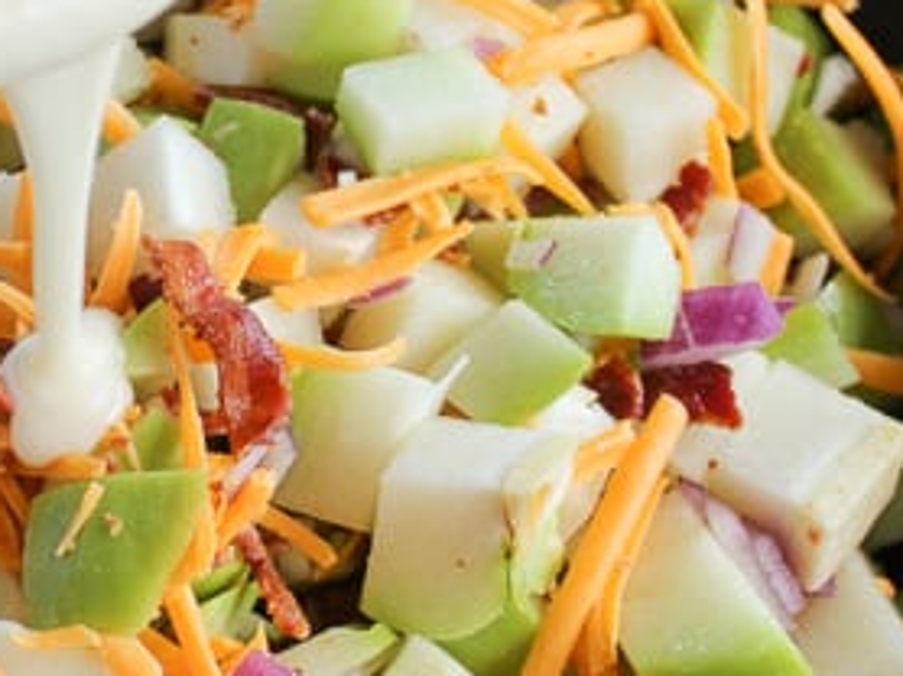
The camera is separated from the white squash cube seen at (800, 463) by 17.1in.
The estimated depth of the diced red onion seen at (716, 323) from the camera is 17.4in.
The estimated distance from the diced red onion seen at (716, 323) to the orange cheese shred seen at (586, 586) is 1.7in.
